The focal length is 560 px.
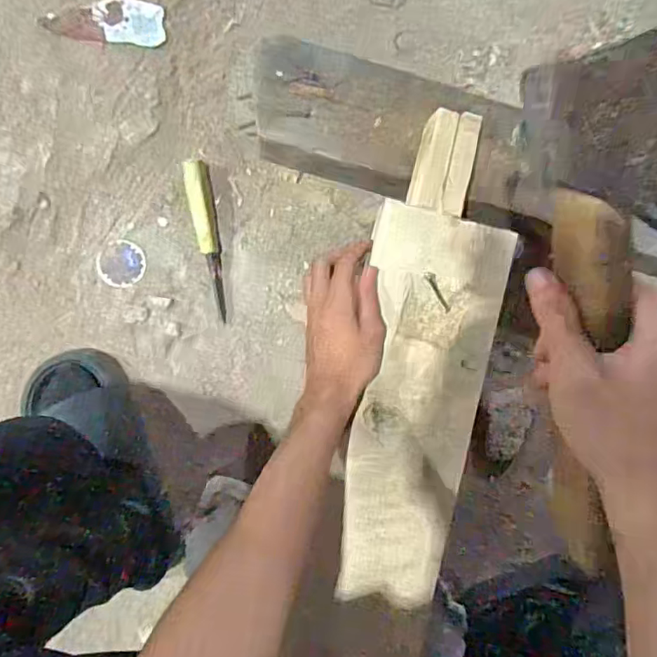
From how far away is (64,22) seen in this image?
634 millimetres

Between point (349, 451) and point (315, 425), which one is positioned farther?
point (349, 451)

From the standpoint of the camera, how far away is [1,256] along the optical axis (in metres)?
0.637

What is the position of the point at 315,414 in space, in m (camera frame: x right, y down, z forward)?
(-0.011, 0.072, 0.466)

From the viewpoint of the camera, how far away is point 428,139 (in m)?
0.566

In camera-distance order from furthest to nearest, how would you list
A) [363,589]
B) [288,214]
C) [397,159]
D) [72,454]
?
[288,214]
[397,159]
[363,589]
[72,454]

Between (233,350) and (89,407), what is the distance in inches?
6.54

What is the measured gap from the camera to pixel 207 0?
664 mm

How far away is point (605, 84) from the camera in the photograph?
222 millimetres

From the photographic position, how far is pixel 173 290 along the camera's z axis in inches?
25.80

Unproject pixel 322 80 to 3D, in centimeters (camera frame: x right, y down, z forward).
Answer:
(-0.6, -26.7, 60.1)

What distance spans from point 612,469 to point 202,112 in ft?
1.887

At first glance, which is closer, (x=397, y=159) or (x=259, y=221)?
(x=397, y=159)

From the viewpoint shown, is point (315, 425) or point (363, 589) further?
point (363, 589)

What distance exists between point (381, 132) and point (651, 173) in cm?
42.3

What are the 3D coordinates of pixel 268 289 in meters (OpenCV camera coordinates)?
(-0.072, -0.047, 0.663)

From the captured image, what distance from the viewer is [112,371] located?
0.618m

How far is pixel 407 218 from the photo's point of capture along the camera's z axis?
21.31 inches

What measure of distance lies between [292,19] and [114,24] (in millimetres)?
207

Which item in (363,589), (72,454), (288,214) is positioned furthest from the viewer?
(288,214)

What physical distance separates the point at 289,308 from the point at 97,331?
8.78 inches

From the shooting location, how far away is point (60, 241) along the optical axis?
642 millimetres

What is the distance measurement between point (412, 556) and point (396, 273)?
0.270 metres
